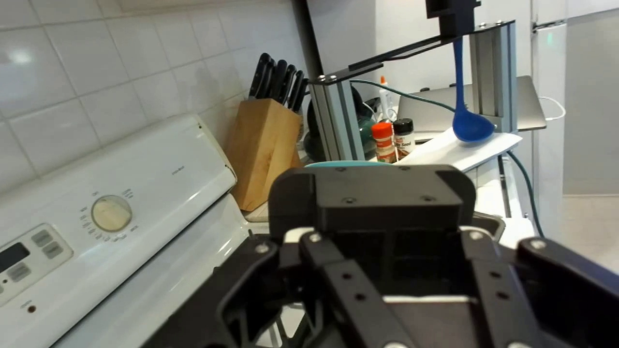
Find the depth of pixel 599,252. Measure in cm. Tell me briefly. 170.5 centimetres or so.
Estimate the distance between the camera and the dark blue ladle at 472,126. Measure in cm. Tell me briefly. It's 73.8 centimetres away.
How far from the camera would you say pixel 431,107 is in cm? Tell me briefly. It's 105.7 centimetres away.
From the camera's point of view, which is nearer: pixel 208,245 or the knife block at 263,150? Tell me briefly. Pixel 208,245 is the nearer one.
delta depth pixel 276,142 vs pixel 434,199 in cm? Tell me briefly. Pixel 276,142 is 71.2 centimetres farther back.
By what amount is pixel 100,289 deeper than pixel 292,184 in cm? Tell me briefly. Looks like 31.3 centimetres.
